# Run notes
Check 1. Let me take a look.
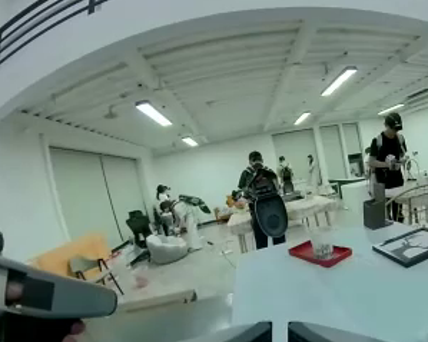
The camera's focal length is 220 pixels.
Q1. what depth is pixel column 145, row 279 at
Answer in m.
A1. approx. 3.46 m

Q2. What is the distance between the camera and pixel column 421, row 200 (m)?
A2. approx. 1.41 m

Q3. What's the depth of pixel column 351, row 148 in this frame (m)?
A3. approx. 4.70 m

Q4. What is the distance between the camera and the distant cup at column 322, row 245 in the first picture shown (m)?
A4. approx. 0.49 m

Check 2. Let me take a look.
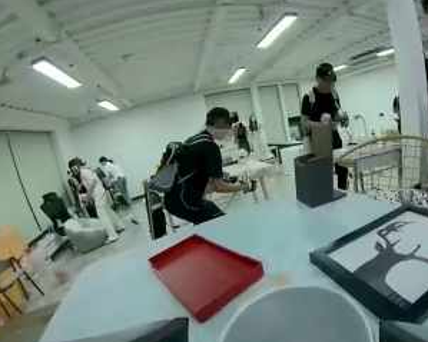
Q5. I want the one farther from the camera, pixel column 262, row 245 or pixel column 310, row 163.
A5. pixel column 310, row 163

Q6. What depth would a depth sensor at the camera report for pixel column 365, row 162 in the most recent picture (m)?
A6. approx. 1.52 m

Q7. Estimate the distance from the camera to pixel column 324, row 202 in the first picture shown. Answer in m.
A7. approx. 2.36 m

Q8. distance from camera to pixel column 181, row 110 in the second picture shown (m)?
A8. approx. 5.65 m

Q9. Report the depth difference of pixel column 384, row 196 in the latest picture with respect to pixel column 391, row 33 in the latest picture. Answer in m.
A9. approx. -1.07 m

